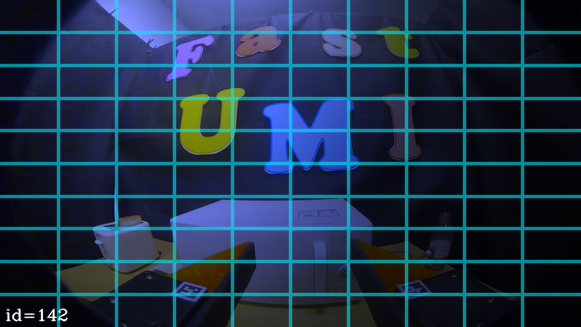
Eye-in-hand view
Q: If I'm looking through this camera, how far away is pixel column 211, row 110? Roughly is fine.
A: The z-distance from the camera to pixel column 211, row 110 is 76 centimeters.
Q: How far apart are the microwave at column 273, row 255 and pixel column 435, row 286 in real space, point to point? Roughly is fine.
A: The actual distance between the microwave at column 273, row 255 and pixel column 435, row 286 is close to 31 centimeters.
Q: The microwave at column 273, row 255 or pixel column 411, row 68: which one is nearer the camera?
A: Out of the microwave at column 273, row 255 and pixel column 411, row 68, closest to the camera is the microwave at column 273, row 255.
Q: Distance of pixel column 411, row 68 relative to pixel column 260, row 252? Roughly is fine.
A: The estimated distance from pixel column 411, row 68 to pixel column 260, row 252 is 96 centimeters.
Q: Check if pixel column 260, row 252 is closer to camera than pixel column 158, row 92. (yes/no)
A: yes
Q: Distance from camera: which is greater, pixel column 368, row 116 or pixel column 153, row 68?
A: Between pixel column 153, row 68 and pixel column 368, row 116, the one that lies farther from the camera is pixel column 153, row 68.
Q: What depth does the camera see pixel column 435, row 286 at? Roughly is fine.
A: In this image, the depth of pixel column 435, row 286 is roughly 6 centimeters.
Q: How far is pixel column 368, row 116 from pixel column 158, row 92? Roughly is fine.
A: Straight-line distance, pixel column 368, row 116 to pixel column 158, row 92: 101 centimeters.
